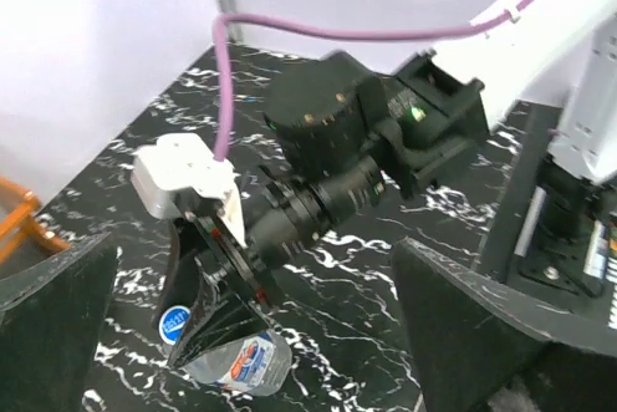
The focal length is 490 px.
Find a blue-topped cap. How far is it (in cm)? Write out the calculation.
Pixel: (174, 318)
Endpoints: (163, 340), (180, 307)
Apparent span = sqrt((180 - 163)**2 + (340 - 307)**2) = 37 px
Real span ~ 2.8 cm
Distance = focal length * real span / apparent span = 490 * 2.8 / 37 = 37.1 cm
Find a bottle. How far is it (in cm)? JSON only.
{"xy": [251, 366], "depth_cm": 42.2}
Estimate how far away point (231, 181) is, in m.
0.267
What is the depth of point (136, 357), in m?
0.656
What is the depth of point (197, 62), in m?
1.118
